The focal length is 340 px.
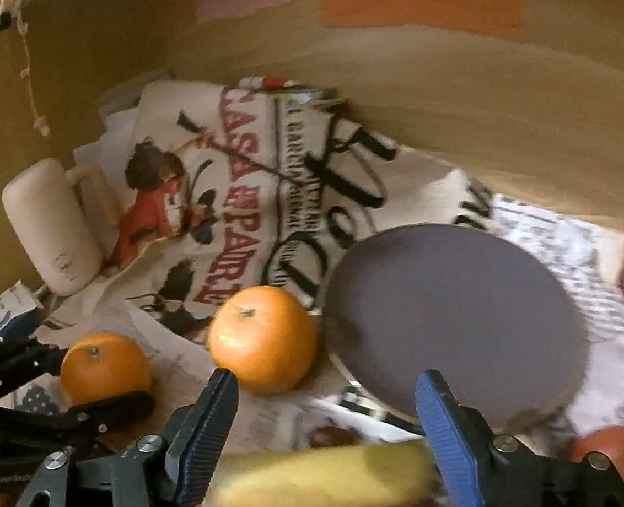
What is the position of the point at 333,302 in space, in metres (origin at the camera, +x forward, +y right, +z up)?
(0.235, 0.015, -0.034)

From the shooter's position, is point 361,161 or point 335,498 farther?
point 361,161

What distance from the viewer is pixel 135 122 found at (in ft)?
1.079

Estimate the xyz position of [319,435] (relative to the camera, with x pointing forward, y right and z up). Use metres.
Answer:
(0.165, 0.004, -0.098)

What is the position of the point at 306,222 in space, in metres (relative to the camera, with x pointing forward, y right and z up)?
(0.327, -0.006, 0.030)

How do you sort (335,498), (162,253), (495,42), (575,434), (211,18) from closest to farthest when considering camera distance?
(335,498) < (575,434) < (495,42) < (162,253) < (211,18)

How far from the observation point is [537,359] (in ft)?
0.600

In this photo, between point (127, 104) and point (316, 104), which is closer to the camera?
point (316, 104)

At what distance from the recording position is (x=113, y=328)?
24.2 centimetres

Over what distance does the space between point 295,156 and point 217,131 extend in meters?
0.082

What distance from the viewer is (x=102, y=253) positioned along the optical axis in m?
0.364

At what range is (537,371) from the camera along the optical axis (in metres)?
0.175

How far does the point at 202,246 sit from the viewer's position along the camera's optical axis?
0.334 metres

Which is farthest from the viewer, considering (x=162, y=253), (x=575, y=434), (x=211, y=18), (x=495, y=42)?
(x=211, y=18)

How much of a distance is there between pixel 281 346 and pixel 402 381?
76mm

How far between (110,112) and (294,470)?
1.510 ft

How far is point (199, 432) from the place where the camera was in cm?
7.6

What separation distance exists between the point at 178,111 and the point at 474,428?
1.117 ft

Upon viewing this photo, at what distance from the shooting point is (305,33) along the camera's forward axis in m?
0.324

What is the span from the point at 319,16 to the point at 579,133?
28.8 cm

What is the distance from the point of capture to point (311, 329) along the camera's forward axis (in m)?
0.198

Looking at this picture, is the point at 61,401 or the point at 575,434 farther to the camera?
the point at 61,401

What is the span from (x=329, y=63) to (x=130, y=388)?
1.167 feet
